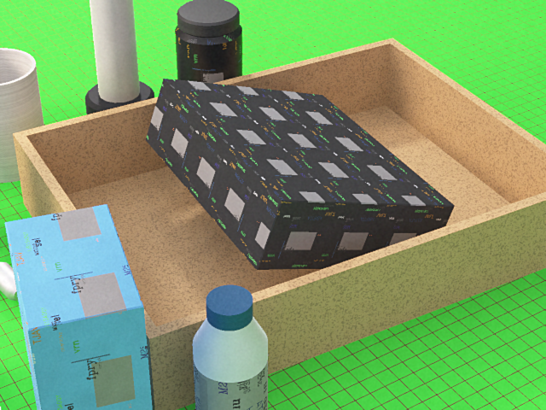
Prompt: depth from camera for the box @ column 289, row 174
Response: Its depth is about 80.2 centimetres.

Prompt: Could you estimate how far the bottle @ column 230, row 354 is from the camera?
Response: It's 66.3 centimetres away.

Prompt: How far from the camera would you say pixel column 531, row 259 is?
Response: Maybe 86.7 centimetres.

